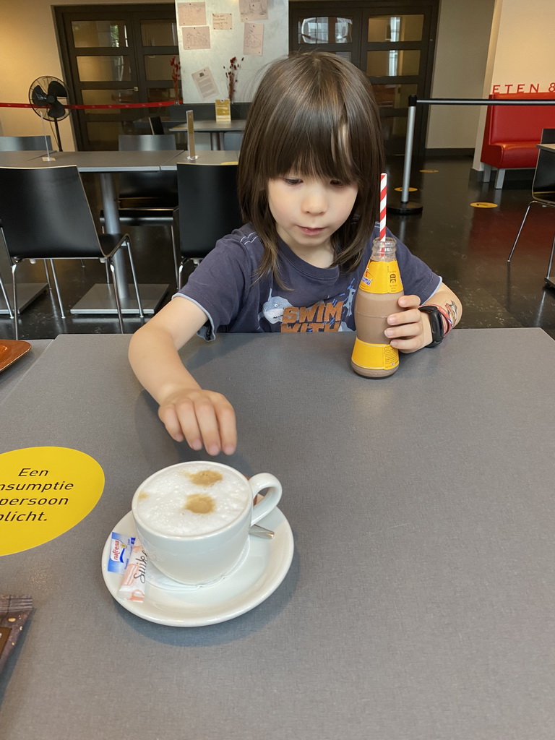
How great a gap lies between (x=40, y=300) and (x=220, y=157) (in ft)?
4.49

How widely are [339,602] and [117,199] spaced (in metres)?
3.16

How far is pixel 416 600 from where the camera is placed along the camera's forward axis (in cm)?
45

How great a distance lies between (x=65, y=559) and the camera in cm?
49

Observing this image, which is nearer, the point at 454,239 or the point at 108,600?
the point at 108,600

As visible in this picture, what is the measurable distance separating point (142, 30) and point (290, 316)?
813cm

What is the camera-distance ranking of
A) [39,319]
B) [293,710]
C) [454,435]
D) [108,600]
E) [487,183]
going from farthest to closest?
[487,183] > [39,319] > [454,435] > [108,600] > [293,710]

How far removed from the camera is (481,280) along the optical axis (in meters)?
3.35

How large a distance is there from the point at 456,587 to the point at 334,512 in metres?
0.13

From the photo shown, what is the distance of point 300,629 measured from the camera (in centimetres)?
42

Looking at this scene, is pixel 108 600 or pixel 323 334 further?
pixel 323 334

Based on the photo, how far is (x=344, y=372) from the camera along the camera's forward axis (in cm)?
82

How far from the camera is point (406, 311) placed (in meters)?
0.79

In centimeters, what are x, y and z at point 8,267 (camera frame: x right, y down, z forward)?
(-177, -68, 349)

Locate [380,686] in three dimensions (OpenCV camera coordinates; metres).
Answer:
(0.07, 0.23, 0.38)

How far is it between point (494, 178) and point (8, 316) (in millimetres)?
5709

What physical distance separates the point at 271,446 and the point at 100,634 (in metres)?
0.29

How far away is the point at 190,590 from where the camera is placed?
1.47 ft

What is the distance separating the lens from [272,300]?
1.13 meters

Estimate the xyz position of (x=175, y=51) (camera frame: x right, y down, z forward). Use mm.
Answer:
(-1461, -4549, 7613)

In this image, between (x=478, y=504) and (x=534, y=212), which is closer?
(x=478, y=504)

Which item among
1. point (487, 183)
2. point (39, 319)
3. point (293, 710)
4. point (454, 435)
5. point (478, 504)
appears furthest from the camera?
point (487, 183)

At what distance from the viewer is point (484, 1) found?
7.22 m
